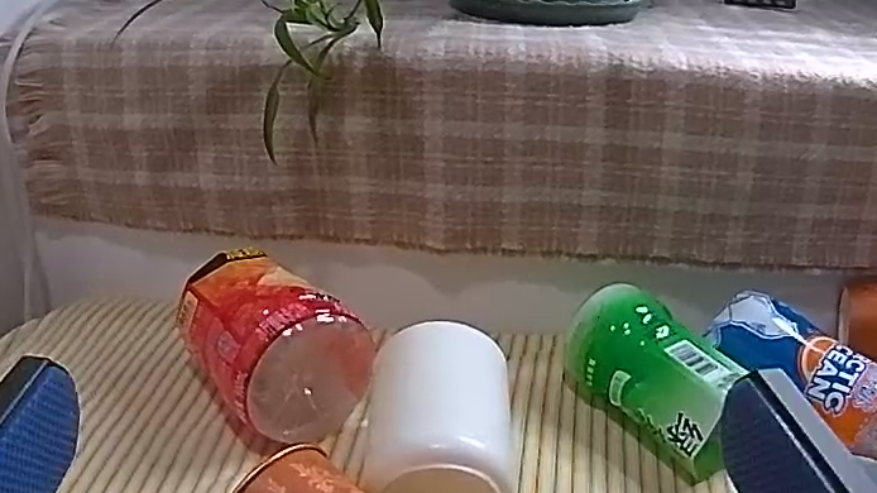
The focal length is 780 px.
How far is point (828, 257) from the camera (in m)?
0.46
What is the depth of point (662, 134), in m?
0.45
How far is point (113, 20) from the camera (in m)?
0.54
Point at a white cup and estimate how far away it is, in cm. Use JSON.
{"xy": [441, 454], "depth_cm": 32.2}
